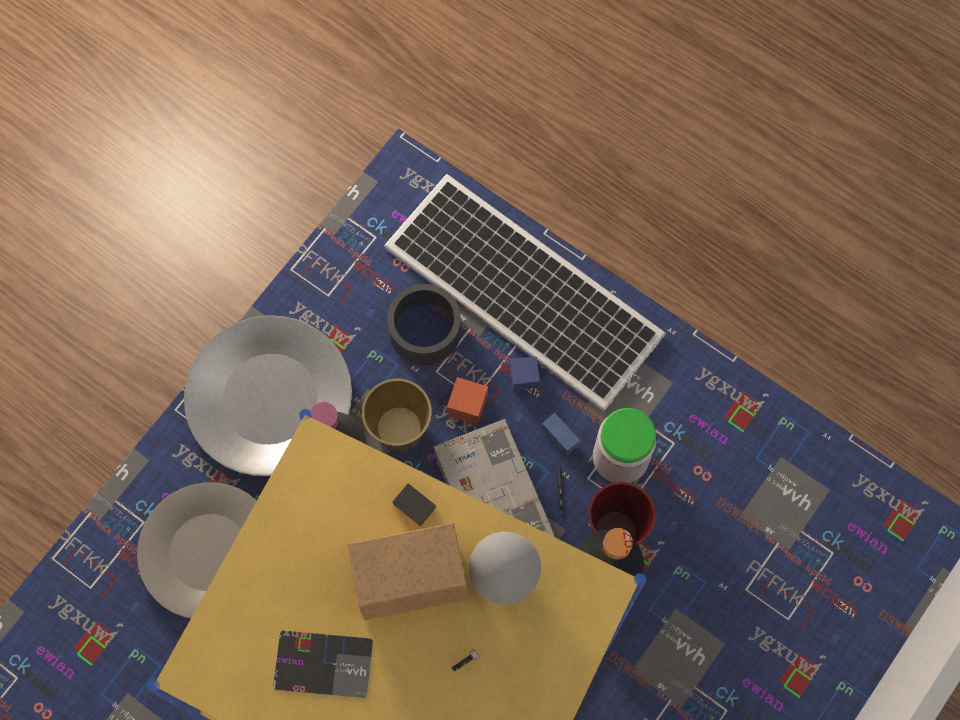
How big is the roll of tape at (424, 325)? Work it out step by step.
Physical size: about 10.1 cm
Opposite edges: (424, 284), (424, 364)
Size in pixels = 364 - 284 = 80 px
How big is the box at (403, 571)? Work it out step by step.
Physical size: about 9.6 cm
Opposite edges: (354, 582), (461, 560)
Size in pixels = sqrt((461 - 354)^2 + (582 - 560)^2) = 109 px
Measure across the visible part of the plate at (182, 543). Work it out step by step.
Physical size: about 15.7 cm
Opposite edges: (153, 596), (216, 483)
Size in pixels = sqrt((216 - 153)^2 + (596 - 483)^2) = 129 px
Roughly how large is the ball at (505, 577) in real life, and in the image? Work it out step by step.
Physical size: about 6.3 cm
Opposite edges: (505, 532), (505, 603)
Size in pixels = 603 - 532 = 71 px
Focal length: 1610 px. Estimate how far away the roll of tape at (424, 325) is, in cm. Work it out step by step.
Distance = focal length * physical size / size in pixels = 1610 * 10.1 / 80 = 203.3 cm
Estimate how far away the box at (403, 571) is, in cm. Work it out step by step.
Distance = focal length * physical size / size in pixels = 1610 * 9.6 / 109 = 141.8 cm
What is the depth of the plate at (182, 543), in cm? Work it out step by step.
Distance = focal length * physical size / size in pixels = 1610 * 15.7 / 129 = 195.9 cm
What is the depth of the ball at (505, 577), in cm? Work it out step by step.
Distance = focal length * physical size / size in pixels = 1610 * 6.3 / 71 = 142.9 cm
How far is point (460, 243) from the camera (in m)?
2.09
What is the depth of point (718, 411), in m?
2.04
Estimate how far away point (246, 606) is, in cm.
149.5
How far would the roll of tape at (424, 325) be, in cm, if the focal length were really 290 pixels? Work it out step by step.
Distance = focal length * physical size / size in pixels = 290 * 10.1 / 80 = 36.6 cm
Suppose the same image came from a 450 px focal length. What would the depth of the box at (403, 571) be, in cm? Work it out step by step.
Distance = focal length * physical size / size in pixels = 450 * 9.6 / 109 = 39.6 cm
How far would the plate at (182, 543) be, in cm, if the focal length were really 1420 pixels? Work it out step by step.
Distance = focal length * physical size / size in pixels = 1420 * 15.7 / 129 = 172.8 cm
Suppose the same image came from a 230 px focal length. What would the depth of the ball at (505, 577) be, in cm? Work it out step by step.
Distance = focal length * physical size / size in pixels = 230 * 6.3 / 71 = 20.4 cm
